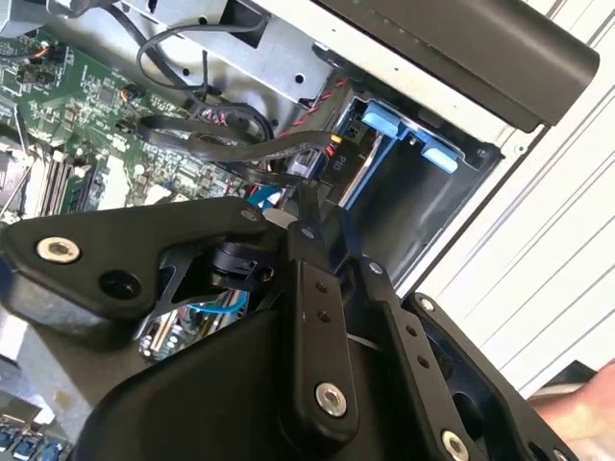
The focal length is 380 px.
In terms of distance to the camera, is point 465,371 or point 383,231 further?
point 383,231

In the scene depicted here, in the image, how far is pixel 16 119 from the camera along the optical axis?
32.0cm

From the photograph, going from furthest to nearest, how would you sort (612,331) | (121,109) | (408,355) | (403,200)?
(612,331) > (121,109) > (403,200) > (408,355)

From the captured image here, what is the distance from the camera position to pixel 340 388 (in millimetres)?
70

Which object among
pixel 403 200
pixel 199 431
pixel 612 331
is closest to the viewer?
pixel 199 431

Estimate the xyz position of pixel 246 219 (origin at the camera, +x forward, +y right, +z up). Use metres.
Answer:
(0.113, -0.018, 0.003)

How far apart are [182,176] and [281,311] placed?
0.890 ft

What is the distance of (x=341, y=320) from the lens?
8.7cm

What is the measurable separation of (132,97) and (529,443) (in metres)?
0.324

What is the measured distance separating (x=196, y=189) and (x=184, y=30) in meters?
0.150

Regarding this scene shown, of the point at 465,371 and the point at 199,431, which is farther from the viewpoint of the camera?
the point at 465,371

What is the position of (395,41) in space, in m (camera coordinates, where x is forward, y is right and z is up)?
(0.142, 0.034, 0.070)

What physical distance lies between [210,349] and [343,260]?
0.064 meters

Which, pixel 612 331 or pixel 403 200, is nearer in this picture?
pixel 403 200

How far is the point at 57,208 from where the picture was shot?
34.2cm

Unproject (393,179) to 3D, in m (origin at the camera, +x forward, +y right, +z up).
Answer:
(0.301, 0.069, 0.039)

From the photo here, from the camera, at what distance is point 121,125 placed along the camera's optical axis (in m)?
0.314

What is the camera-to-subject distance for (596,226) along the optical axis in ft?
1.095

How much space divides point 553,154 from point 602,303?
0.553ft

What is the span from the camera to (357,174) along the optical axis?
0.184 metres

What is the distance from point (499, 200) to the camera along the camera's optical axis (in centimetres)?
33.5

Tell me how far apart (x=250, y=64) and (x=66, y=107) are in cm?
19.8

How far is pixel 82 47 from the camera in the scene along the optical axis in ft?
1.004
